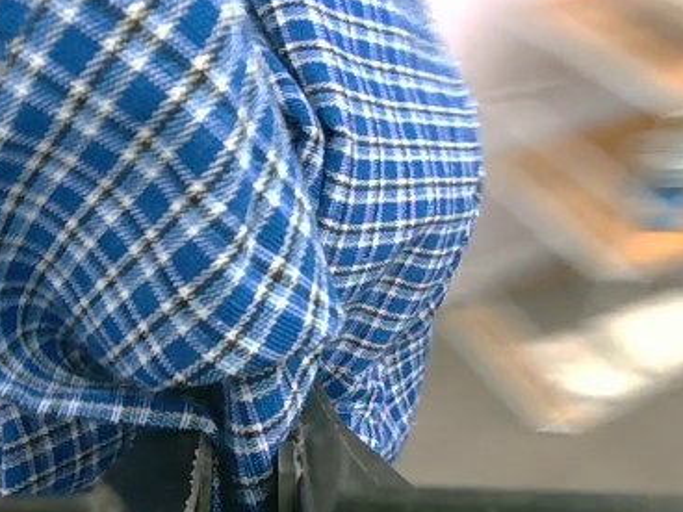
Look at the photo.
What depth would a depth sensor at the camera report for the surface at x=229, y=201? Roughly 0.091 metres from the viewpoint.
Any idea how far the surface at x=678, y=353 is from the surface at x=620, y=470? The distance is about 0.173 metres.
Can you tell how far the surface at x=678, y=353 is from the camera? Looks like 0.881 metres.
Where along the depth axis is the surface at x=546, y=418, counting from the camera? About 0.833 metres from the camera.
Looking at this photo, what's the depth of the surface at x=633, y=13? Roughly 0.640 metres.
